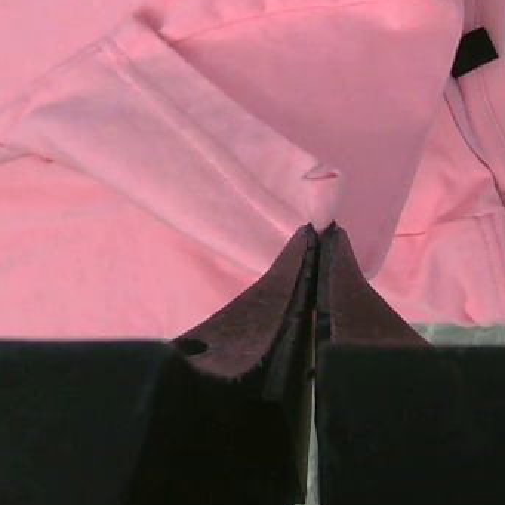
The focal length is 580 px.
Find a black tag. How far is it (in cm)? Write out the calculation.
Pixel: (476, 52)
Opposite edges: (454, 59), (490, 41)
Size in the image = √((490 − 454)² + (59 − 41)²) = 40 px
Physical size ≈ 1.7 cm
Distance = focal length × physical size ÷ size in the image = 580 × 1.7 ÷ 40 = 24.6 cm
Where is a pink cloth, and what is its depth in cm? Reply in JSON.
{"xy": [108, 111], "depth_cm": 26.5}
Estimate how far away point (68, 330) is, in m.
0.315
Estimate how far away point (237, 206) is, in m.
0.245
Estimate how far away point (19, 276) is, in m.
0.311
